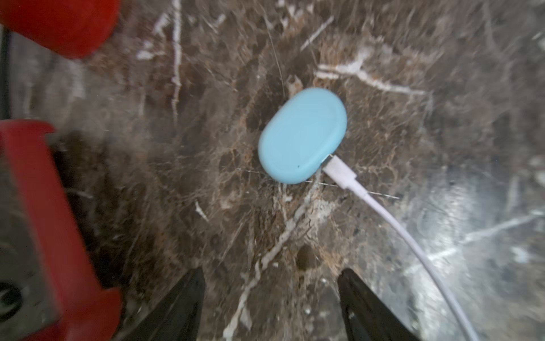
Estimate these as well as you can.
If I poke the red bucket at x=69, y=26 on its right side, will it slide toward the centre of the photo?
no
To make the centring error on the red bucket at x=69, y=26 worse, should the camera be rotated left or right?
right
